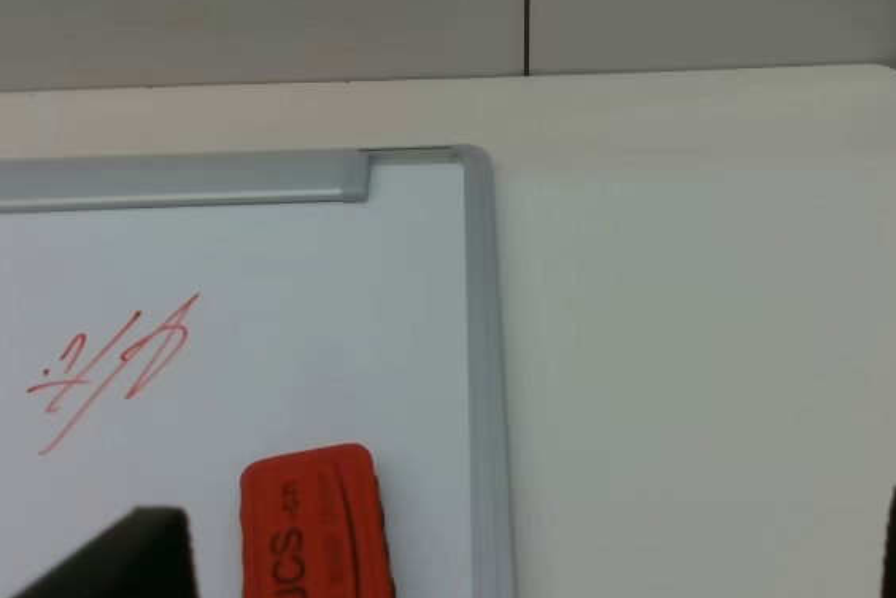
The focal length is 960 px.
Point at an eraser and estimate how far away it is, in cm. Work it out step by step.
Location: (315, 554)
Edges: (244, 563), (388, 561)
Apparent span = sqrt((388 - 244)^2 + (563 - 561)^2) = 144 px
Real span: about 5.4 cm
Depth = focal length * real span / apparent span = 960 * 5.4 / 144 = 36.0 cm
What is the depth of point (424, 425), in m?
0.447
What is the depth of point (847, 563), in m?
0.404
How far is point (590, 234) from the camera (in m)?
0.538
